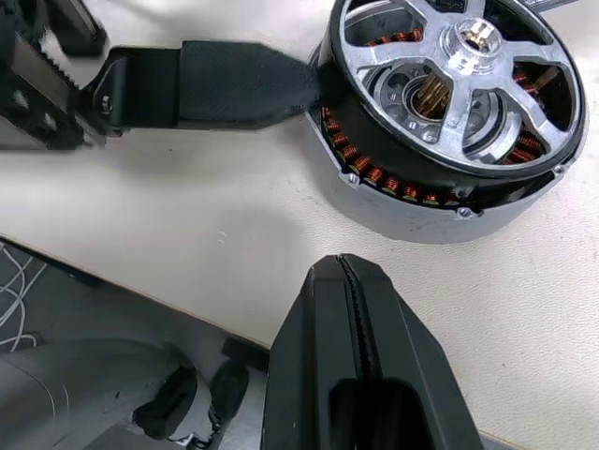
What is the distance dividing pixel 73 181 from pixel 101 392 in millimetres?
250

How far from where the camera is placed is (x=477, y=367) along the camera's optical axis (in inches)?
4.71

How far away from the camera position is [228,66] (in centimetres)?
11.4

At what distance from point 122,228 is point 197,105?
0.063m

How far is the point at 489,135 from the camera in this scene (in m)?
0.122

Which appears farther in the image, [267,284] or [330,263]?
[267,284]

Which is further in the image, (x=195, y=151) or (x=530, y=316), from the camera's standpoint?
(x=195, y=151)

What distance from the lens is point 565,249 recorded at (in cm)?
13.3

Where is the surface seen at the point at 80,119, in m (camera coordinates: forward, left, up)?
(0.107, 0.062, 0.031)

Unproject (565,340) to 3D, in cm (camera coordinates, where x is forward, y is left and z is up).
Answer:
(12.2, -9.0, -3.8)

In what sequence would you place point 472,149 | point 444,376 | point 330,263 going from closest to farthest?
point 444,376 < point 330,263 < point 472,149

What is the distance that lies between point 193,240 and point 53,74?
0.231 feet

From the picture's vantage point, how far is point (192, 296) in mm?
133

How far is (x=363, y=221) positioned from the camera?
13.7cm

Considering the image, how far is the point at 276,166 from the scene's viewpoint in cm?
15.2

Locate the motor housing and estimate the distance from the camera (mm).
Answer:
[393, 192], 118 mm

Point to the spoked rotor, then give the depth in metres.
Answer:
[459, 76], 0.124 metres

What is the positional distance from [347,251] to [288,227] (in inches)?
0.95

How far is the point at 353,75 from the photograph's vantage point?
0.380ft
